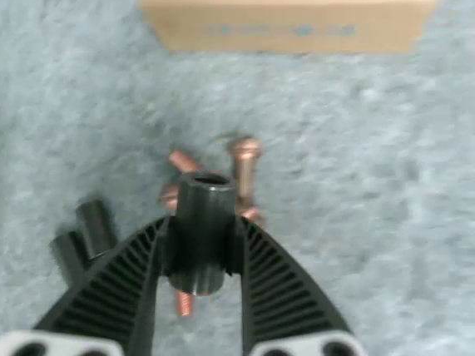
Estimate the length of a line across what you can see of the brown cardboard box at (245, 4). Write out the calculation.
Actual span ~ 14.6 cm
Opposite edges: (140, 4), (434, 4)
Span in the image = 434 - 140 = 294 px
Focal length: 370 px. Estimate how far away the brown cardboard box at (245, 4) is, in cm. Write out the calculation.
Depth = focal length * actual span / span in the image = 370 * 14.6 / 294 = 18.4 cm
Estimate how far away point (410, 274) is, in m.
0.19
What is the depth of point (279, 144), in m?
0.22
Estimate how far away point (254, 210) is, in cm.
19.9
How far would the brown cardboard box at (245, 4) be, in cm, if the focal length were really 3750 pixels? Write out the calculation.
Depth = focal length * actual span / span in the image = 3750 * 14.6 / 294 = 186.2 cm
